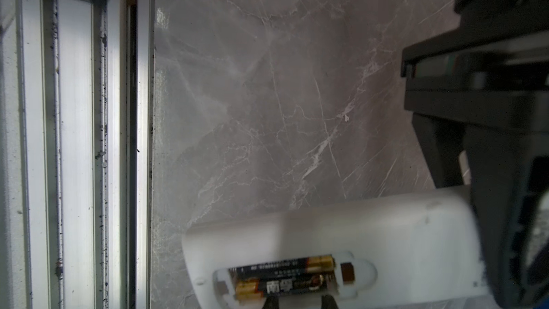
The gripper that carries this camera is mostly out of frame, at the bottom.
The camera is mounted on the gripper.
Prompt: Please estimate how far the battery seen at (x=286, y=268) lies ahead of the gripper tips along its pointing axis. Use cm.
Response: 0.9 cm

